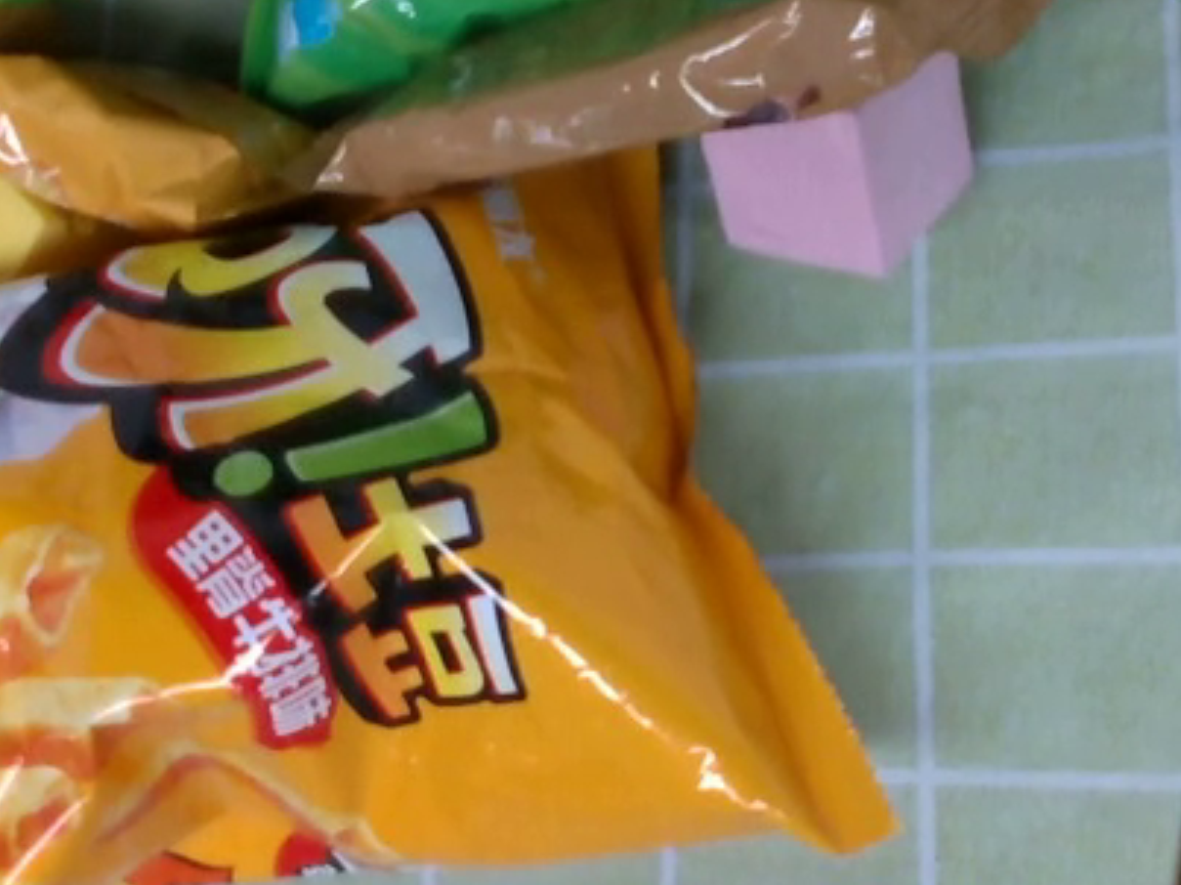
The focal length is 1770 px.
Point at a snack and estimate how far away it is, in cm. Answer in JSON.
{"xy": [276, 552], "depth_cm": 28.2}
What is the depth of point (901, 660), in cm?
33.2
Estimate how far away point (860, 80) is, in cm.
28.5
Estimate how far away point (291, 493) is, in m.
0.286
